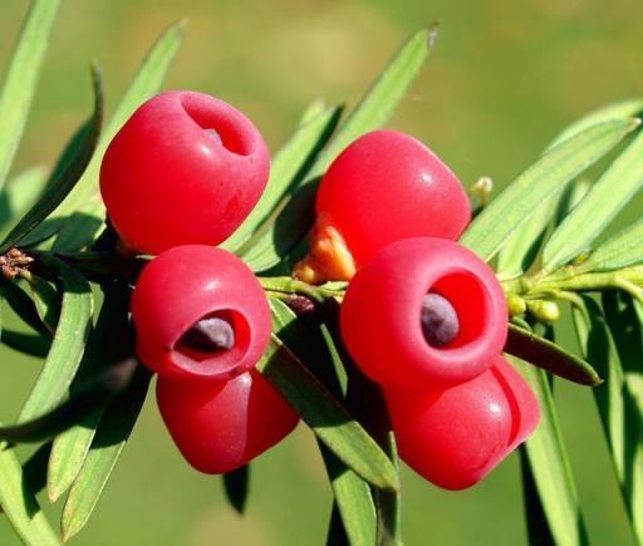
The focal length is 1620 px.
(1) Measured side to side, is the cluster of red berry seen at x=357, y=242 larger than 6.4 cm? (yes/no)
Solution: no
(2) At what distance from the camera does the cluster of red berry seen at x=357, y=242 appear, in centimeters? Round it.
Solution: around 10 cm
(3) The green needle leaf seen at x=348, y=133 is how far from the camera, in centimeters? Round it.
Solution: around 12 cm
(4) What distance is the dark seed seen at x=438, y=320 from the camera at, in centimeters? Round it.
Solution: around 9 cm
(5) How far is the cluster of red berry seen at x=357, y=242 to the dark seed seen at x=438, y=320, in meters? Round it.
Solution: around 0.01 m
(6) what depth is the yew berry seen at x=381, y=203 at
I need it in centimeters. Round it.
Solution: around 10 cm
